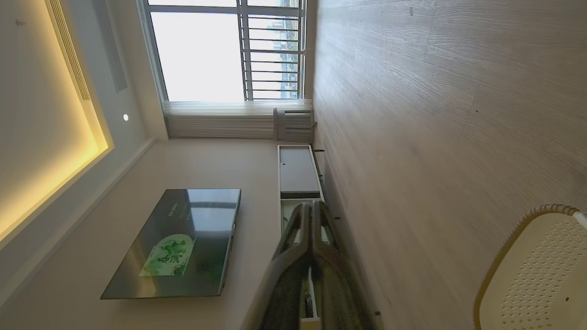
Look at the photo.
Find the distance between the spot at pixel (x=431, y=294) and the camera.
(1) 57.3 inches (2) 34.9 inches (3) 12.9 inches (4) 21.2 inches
(2)
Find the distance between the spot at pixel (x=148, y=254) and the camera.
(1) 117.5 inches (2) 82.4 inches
(2)
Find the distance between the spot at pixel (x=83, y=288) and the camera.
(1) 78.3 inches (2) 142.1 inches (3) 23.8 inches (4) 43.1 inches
(1)
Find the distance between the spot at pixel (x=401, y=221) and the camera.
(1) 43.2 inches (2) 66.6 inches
(1)
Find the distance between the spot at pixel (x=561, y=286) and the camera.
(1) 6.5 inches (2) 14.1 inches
(2)
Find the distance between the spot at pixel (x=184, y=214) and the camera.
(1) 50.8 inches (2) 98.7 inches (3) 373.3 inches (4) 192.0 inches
(2)
